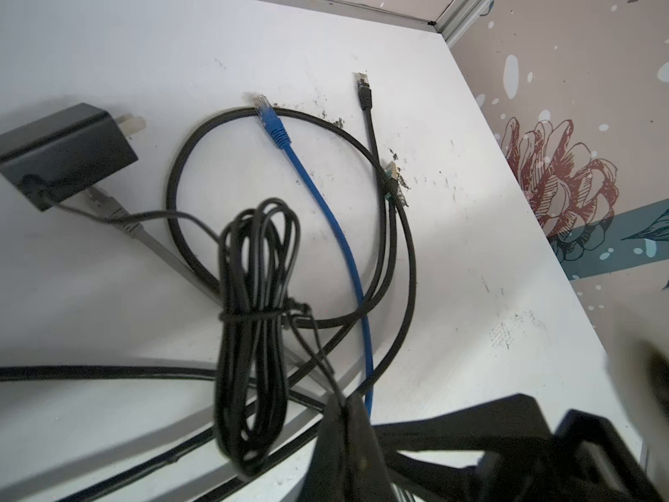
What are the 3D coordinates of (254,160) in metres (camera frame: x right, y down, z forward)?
(-0.065, -0.070, 0.234)

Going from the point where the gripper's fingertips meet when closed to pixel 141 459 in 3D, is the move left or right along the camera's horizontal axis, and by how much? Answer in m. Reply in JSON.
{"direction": "left", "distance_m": 0.102}

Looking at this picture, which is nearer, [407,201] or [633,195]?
[407,201]

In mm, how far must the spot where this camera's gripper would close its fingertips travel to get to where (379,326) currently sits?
158

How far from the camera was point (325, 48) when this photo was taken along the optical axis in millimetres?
320

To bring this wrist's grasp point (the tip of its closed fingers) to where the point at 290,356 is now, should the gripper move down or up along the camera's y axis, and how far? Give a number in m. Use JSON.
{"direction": "down", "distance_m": 0.020}

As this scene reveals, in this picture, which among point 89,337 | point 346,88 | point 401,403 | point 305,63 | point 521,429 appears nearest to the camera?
point 521,429

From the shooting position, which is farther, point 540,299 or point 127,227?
point 540,299

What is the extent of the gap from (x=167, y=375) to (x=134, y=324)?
0.108ft

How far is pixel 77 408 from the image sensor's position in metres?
0.14

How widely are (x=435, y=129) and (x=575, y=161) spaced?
272 millimetres

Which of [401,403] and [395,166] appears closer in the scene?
[401,403]

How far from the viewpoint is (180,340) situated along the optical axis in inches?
6.84

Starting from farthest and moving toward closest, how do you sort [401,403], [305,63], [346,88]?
[346,88], [305,63], [401,403]

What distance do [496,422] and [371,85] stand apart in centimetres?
34.5

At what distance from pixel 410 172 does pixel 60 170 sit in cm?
30.0

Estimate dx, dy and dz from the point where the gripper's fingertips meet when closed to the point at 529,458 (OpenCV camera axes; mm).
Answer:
(75, 27, 15)

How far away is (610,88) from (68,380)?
663mm

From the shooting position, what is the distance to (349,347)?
22.8cm

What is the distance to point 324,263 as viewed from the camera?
238 millimetres

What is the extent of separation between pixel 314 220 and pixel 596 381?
0.48m

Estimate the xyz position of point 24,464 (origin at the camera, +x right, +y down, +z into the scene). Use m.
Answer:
(-0.138, 0.089, 0.132)

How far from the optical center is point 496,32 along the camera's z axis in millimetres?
484

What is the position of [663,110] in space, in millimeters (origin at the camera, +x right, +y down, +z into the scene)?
(451, -180, 368)

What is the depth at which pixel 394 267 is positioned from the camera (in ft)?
0.83

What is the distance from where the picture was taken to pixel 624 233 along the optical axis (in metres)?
0.44

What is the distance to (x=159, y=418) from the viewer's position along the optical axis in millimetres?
159
